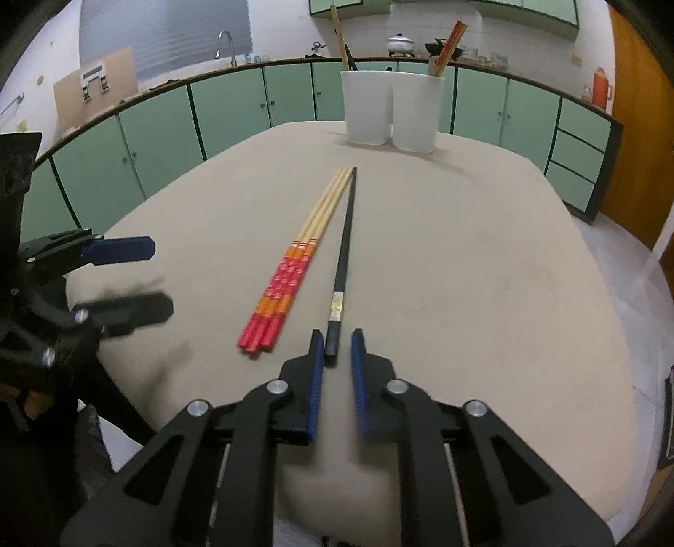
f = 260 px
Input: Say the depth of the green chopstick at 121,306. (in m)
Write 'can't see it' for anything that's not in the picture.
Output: can't see it
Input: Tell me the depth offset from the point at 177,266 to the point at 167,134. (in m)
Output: 0.867
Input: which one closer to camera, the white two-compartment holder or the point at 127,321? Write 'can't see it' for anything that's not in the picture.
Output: point at 127,321
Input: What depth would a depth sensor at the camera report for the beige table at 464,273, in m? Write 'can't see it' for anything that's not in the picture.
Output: 0.164
